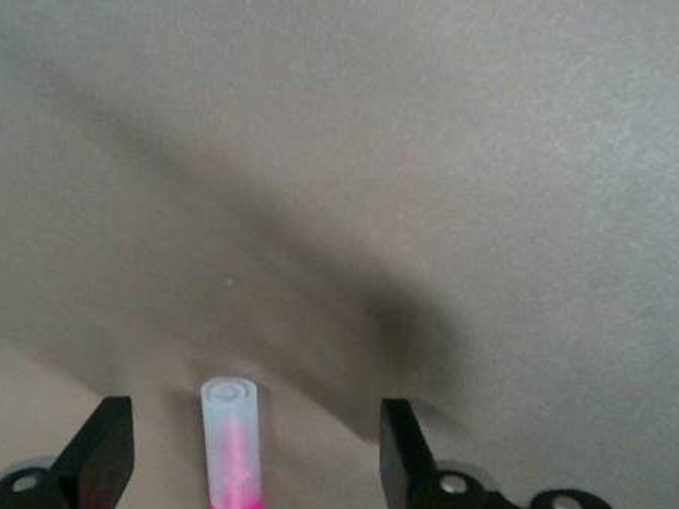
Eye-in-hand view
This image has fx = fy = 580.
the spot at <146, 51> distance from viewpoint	0.136 m
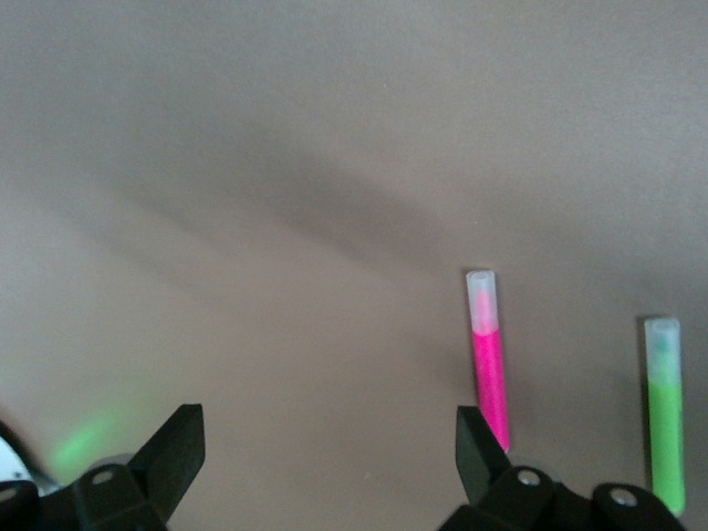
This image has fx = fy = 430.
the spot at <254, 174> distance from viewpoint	0.269 m
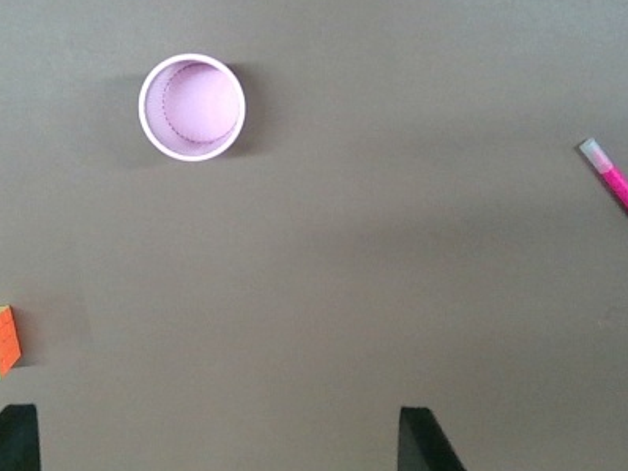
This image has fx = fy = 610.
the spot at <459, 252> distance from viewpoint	0.659 m
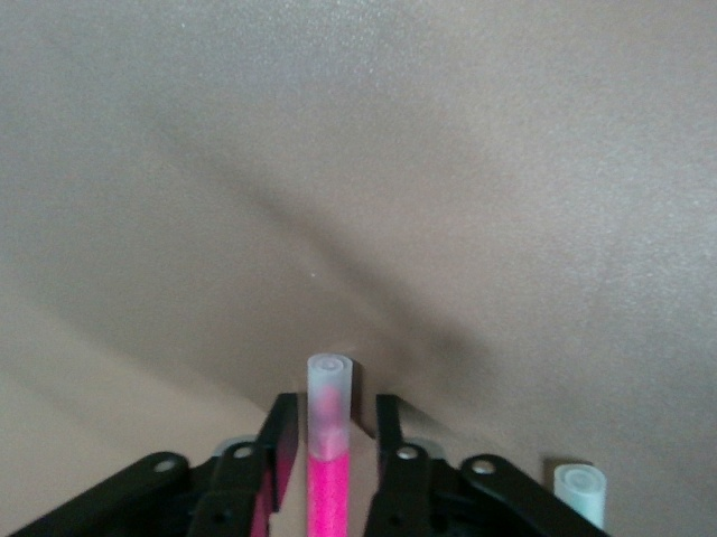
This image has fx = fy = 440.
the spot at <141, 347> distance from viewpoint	0.171 m
